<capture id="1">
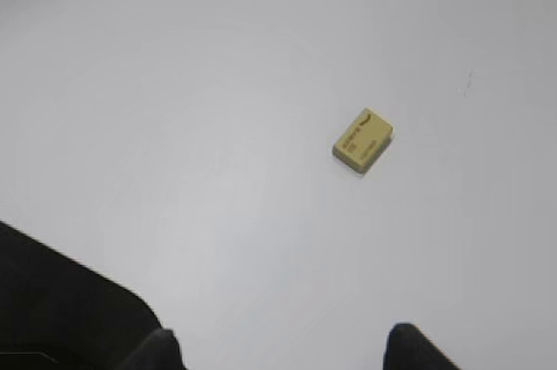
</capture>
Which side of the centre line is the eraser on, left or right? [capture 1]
right

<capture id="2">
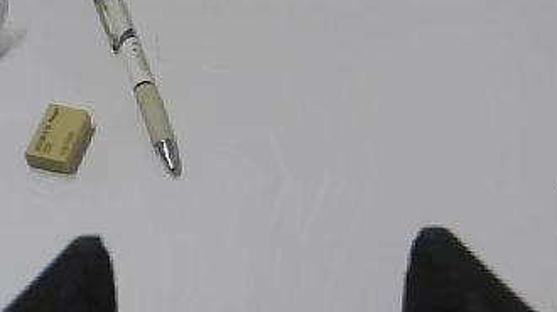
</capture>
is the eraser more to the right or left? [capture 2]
left

